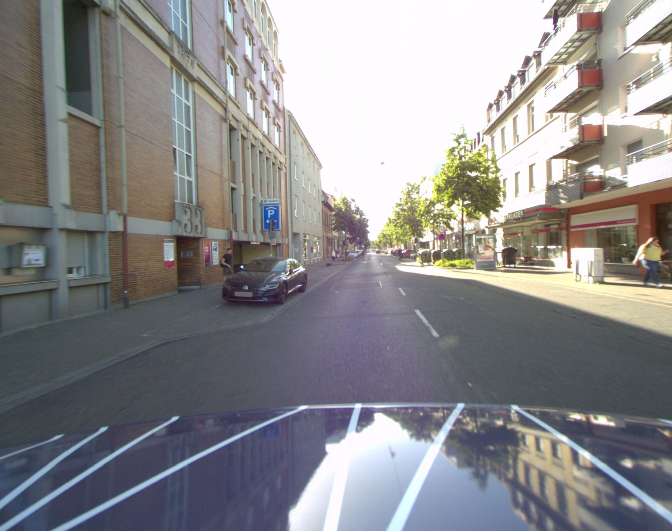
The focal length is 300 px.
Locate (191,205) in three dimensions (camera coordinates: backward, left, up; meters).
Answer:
(-12.37, 5.62, 2.38)

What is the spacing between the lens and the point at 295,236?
96.8 ft

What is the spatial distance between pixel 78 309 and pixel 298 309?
17.5ft

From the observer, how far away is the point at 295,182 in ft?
90.2

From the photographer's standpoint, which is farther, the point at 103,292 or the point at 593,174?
the point at 593,174

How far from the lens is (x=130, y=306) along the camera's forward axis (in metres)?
9.17

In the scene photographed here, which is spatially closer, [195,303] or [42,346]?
[42,346]

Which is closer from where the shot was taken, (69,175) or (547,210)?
(69,175)

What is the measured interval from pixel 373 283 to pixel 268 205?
8.05 m

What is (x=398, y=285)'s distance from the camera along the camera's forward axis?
14470mm

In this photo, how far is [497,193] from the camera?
72.9 feet

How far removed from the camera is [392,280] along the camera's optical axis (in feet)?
56.4

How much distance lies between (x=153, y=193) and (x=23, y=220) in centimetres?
376

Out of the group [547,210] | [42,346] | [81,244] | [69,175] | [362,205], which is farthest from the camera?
[362,205]

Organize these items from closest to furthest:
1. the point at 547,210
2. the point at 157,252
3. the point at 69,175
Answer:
the point at 69,175 → the point at 157,252 → the point at 547,210

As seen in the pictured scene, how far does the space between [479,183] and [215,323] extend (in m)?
21.3

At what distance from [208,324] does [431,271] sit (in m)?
20.0

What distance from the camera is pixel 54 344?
20.6 feet

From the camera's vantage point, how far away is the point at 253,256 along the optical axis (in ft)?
82.1

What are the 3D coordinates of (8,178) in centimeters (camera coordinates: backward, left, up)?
(-638, 633, 172)

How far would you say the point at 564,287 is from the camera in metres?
12.2

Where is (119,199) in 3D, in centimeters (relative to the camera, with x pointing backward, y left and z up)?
(-854, 573, 178)

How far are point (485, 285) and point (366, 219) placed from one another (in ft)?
190
